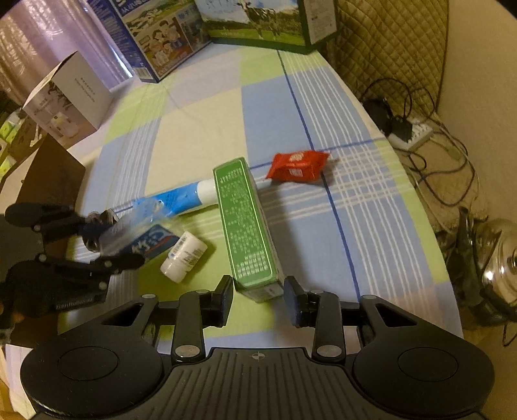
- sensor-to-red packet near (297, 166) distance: 8.9in
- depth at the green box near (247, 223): 6.2in
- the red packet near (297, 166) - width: 1.3in
